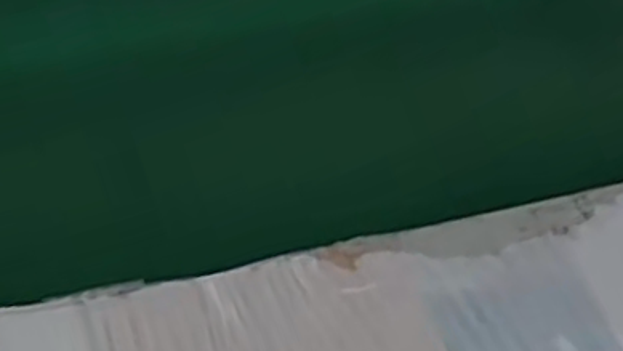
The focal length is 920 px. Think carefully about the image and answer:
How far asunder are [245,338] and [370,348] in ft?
0.183

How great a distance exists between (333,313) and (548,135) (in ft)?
2.925

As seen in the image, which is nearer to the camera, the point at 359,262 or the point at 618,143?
the point at 359,262

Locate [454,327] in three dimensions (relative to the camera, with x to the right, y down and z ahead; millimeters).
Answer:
(65, 70, 423)

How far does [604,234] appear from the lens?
46.8 centimetres

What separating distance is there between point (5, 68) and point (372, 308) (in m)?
0.522

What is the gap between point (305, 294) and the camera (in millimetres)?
424

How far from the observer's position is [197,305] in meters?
0.412

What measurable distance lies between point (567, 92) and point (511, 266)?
2.666 ft

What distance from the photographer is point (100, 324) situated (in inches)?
15.69

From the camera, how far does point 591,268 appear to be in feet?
1.498

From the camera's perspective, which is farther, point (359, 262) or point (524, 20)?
point (524, 20)

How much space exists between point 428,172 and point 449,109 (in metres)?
0.089

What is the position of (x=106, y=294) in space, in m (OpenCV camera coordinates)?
(-0.095, 0.055, 0.416)

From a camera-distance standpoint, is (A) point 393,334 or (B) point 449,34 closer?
(A) point 393,334

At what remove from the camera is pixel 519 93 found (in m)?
1.227

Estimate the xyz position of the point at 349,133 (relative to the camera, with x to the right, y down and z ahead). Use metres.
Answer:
(0.049, -0.053, 1.205)

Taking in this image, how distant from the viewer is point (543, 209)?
48.0 cm

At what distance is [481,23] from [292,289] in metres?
0.812

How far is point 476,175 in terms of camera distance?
49.97 inches

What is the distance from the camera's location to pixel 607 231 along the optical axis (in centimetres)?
47.0
